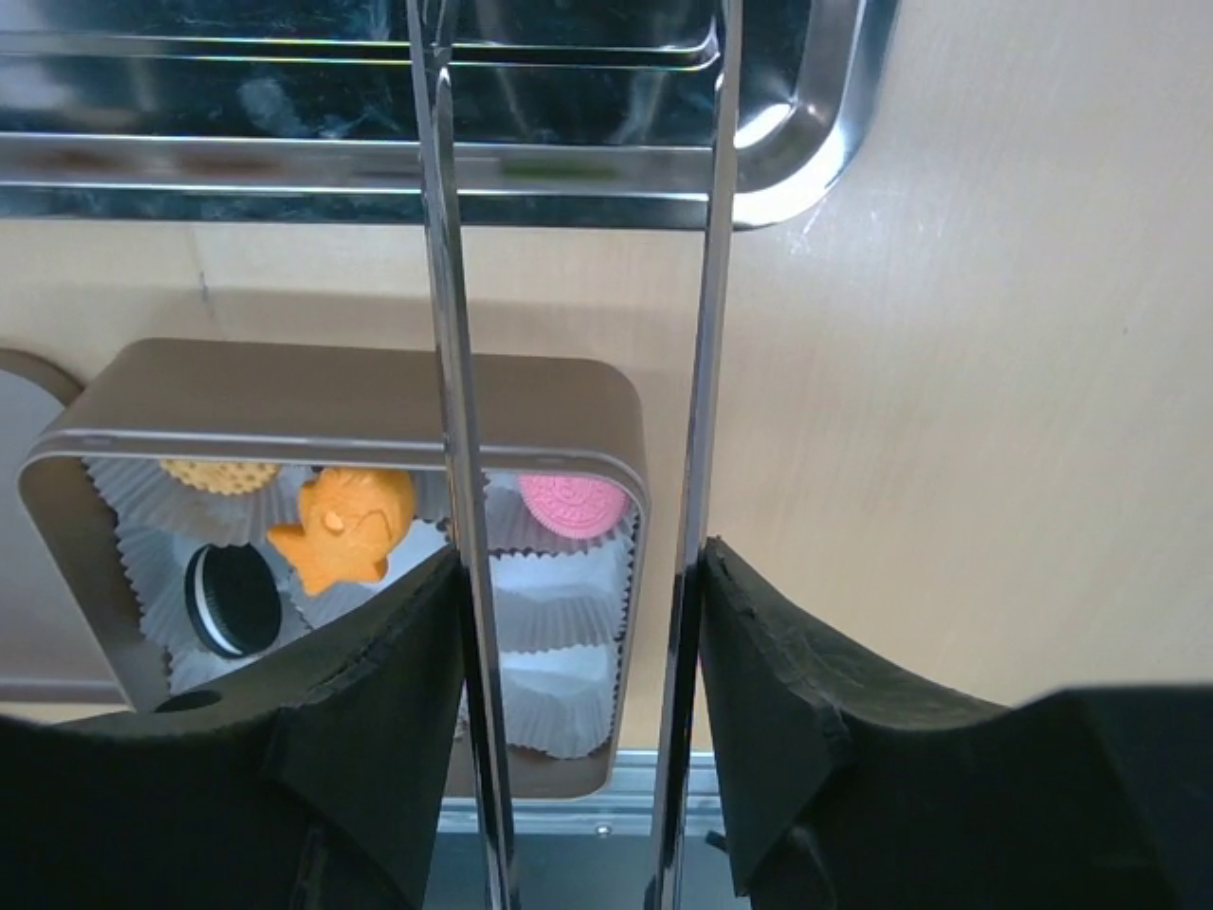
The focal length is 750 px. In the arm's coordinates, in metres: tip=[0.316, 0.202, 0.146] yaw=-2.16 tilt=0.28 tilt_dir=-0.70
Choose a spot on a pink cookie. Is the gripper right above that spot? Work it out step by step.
Pink cookie: pixel (575, 507)
Spot straight below the gripper: (582, 319)
Error right in the picture ≈ -0.004 m
Error up in the picture ≈ -0.058 m
Picture right, in the arm's axes = (cos(yaw), sin(yaw)) = (cos(-2.16), sin(-2.16)) = (-0.556, -0.831)
Picture up, in the arm's axes = (-sin(yaw), cos(yaw)) = (0.831, -0.556)
Move = error right × picture right + error up × picture up = -0.004 × (-0.556, -0.831) + (-0.058) × (0.831, -0.556) = (-0.046, 0.036) m
New position = tip + move = (0.316, 0.202) + (-0.046, 0.036) = (0.270, 0.238) m
Length of the move = √((-0.046)² + 0.036²) = 0.058 m
Lined up (within 0.02 m)? 0.058 ≥ 0.02, so no
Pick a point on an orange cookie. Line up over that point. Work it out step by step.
Orange cookie: pixel (355, 510)
Spot straight below the gripper: (582, 319)
Error right in the picture ≈ -0.074 m
Error up in the picture ≈ -0.046 m
Picture right, in the arm's axes = (cos(yaw), sin(yaw)) = (cos(-2.16), sin(-2.16)) = (-0.556, -0.831)
Picture up, in the arm's axes = (-sin(yaw), cos(yaw)) = (0.831, -0.556)
Move = error right × picture right + error up × picture up = -0.074 × (-0.556, -0.831) + (-0.046) × (0.831, -0.556) = (0.003, 0.087) m
New position = tip + move = (0.316, 0.202) + (0.003, 0.087) = (0.319, 0.289) m
Length of the move = √(0.003² + 0.087²) = 0.087 m
Lined up before the move (within 0.02 m)? 0.087 ≥ 0.02, so no
